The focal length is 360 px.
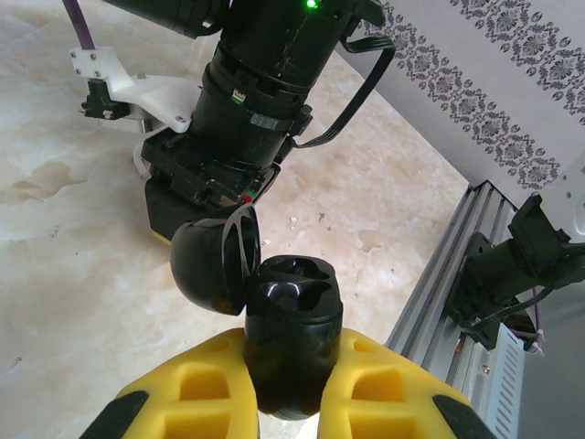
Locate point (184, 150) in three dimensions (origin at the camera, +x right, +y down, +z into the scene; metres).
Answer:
(-0.058, -0.041, 0.205)

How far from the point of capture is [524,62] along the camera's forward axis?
23.65 inches

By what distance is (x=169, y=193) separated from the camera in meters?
0.223

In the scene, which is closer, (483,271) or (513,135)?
(483,271)

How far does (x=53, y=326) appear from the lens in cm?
21.0

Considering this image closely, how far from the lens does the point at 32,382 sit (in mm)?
191

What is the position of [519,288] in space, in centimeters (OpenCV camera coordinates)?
(27.5, 7.8, 42.0)

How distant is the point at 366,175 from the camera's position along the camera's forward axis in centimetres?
48.5

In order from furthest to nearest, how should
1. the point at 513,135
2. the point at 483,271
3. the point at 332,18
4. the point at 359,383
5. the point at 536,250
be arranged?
the point at 513,135 > the point at 483,271 > the point at 536,250 > the point at 332,18 > the point at 359,383

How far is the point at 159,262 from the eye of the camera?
26.7cm

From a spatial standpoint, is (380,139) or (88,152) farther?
(380,139)

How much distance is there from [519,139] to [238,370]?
0.748m

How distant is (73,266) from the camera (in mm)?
234

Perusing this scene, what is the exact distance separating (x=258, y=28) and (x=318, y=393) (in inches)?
6.15

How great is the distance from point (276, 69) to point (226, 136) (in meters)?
0.047

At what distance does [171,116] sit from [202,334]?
14.7cm

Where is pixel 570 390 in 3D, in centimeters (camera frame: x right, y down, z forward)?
(35.5, 20.9, 44.4)

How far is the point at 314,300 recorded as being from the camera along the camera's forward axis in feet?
0.272

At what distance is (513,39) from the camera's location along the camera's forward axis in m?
0.597

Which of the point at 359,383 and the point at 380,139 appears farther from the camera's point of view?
the point at 380,139

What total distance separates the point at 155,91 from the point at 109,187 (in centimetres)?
9.9

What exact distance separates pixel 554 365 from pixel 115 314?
0.524 metres

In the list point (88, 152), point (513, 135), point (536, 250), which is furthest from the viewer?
point (513, 135)
